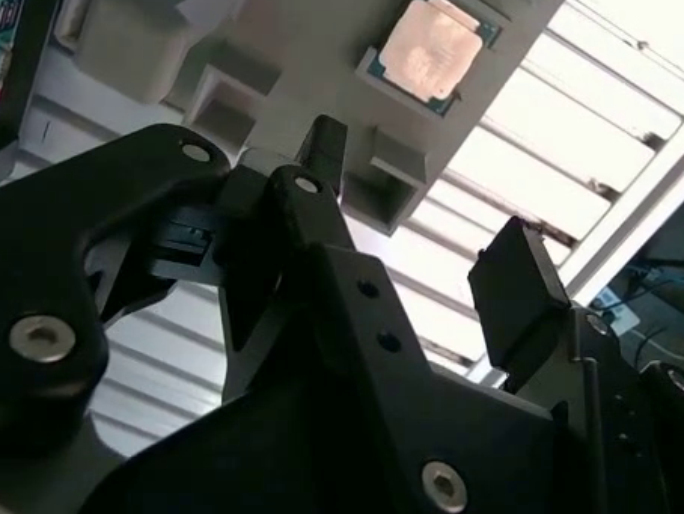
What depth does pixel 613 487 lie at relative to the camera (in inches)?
2.89

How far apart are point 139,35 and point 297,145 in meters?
0.168

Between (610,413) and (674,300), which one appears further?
(674,300)

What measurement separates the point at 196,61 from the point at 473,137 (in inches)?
6.36

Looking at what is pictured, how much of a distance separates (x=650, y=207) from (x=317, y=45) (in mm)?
224

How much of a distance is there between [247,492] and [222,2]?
24.7cm

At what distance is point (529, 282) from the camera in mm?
131

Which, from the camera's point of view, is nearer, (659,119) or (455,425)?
(455,425)

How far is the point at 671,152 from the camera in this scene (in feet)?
1.095

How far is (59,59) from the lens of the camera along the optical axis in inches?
13.24

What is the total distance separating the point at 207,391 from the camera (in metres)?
0.469

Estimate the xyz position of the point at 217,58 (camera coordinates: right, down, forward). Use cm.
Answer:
(-6.3, -10.1, 30.2)

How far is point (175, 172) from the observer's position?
0.099m

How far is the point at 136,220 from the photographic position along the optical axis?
89 millimetres

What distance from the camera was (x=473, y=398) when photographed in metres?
0.086

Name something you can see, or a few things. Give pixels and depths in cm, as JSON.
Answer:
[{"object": "cpu", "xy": [425, 50], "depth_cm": 29.6}]

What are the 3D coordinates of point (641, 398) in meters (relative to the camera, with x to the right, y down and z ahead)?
(0.049, 0.023, 0.095)

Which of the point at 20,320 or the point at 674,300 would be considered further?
the point at 674,300
